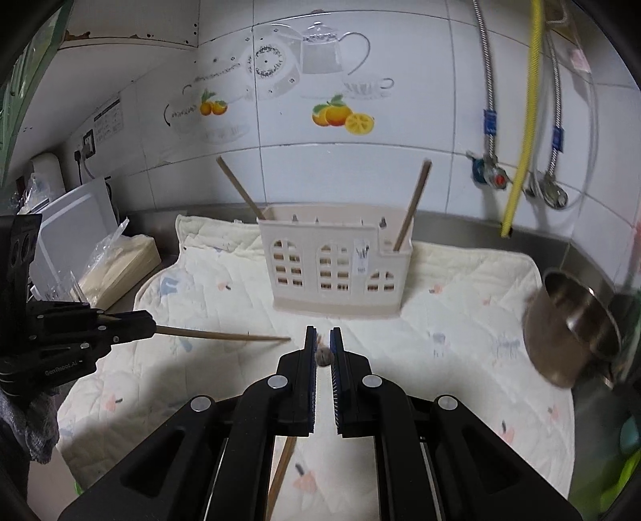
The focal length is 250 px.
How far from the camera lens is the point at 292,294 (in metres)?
0.35

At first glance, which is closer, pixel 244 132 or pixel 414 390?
pixel 414 390

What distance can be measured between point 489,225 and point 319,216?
0.977ft

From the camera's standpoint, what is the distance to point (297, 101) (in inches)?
13.19

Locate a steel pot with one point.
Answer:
(568, 324)

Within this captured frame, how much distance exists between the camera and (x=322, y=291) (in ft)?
1.09

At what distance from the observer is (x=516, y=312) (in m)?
0.32

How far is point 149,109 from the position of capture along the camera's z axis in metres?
0.37

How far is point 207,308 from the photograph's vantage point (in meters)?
0.37

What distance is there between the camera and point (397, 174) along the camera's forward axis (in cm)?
37.1

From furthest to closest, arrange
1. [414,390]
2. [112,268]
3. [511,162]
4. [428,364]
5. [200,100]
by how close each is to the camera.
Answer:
[112,268], [200,100], [511,162], [428,364], [414,390]

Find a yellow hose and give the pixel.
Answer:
(532, 121)

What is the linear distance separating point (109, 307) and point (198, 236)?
0.864 ft

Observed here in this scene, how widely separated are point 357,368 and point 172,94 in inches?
22.95

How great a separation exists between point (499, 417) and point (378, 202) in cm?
37.5

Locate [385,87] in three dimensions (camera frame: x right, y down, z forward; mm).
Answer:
(102, -286, 293)

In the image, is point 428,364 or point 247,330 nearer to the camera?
point 428,364

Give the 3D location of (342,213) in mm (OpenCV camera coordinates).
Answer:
(31, -82, 332)

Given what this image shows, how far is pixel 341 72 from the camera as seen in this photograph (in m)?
0.29
